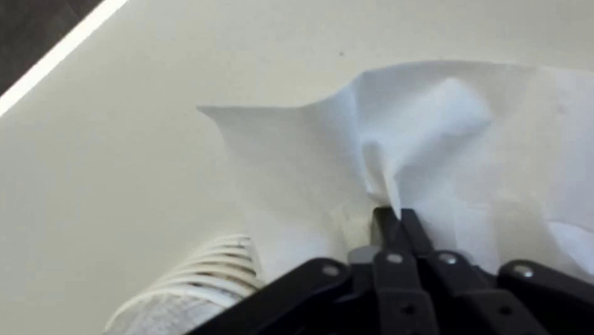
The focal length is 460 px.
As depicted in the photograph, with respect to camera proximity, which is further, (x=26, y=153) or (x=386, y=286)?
(x=26, y=153)

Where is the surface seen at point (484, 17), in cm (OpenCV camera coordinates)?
(6.9, -5.5, 17.0)

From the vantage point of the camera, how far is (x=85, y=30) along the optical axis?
0.22 m

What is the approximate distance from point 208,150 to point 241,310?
12.2 cm

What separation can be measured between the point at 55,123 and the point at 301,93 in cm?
12.9

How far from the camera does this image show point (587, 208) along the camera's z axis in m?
0.17

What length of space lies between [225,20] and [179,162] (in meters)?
0.07

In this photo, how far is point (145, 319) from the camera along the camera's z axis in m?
0.16

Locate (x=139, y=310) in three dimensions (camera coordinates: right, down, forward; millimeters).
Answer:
(-55, 51, 161)

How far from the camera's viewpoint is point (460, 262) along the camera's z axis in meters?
0.12

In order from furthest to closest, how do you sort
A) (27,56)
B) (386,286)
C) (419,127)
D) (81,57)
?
(27,56)
(81,57)
(419,127)
(386,286)

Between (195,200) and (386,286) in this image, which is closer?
(386,286)

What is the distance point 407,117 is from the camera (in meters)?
0.16

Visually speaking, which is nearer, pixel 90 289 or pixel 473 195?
pixel 473 195

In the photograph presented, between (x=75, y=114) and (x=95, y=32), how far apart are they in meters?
0.04

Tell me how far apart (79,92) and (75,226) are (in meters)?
0.07

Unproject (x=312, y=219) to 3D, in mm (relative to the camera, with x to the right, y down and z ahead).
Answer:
(6, 19, 169)

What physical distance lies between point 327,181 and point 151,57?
105 millimetres

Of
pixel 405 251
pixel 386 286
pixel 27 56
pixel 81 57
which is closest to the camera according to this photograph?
pixel 386 286

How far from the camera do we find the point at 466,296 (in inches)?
3.96

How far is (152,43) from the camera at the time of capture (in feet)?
0.69

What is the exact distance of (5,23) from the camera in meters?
1.31

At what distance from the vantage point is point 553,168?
16.3 cm
